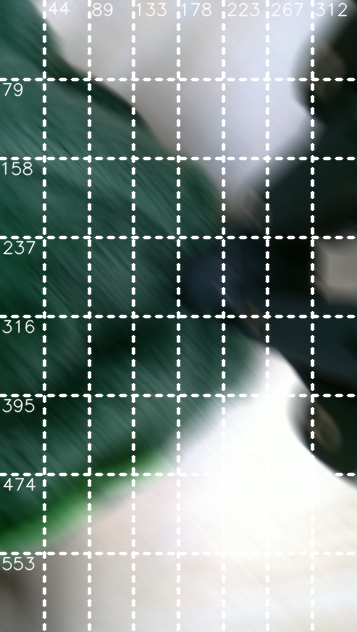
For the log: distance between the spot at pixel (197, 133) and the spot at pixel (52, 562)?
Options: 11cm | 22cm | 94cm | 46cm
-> 22cm
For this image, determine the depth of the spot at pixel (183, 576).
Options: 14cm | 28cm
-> 14cm
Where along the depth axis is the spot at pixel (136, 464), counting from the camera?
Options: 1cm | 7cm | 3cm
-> 7cm
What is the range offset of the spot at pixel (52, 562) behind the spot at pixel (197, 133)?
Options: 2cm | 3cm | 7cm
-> 7cm
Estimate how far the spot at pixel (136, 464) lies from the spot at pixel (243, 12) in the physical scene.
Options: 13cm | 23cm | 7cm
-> 13cm
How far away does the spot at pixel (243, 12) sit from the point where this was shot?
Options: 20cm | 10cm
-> 10cm
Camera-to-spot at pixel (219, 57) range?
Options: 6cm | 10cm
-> 10cm
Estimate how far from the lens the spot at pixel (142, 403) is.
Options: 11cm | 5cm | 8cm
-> 8cm
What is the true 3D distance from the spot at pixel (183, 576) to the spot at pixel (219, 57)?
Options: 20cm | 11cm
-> 20cm
